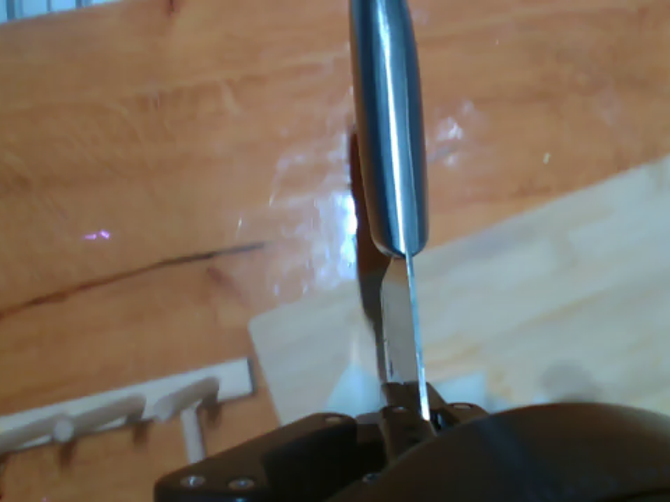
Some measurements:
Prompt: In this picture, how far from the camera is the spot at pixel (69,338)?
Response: 41.4 centimetres

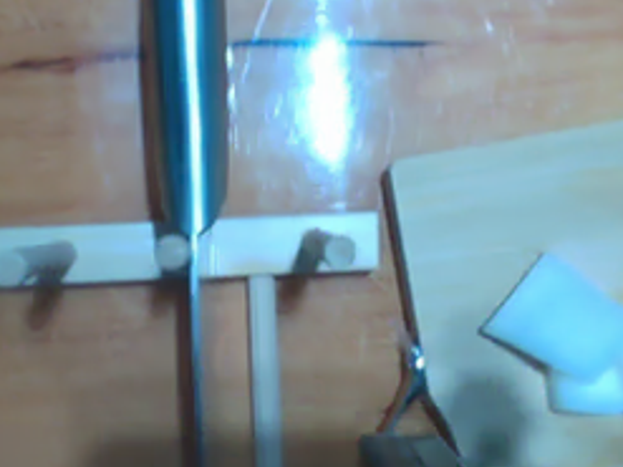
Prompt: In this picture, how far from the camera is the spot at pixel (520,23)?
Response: 40.5 centimetres

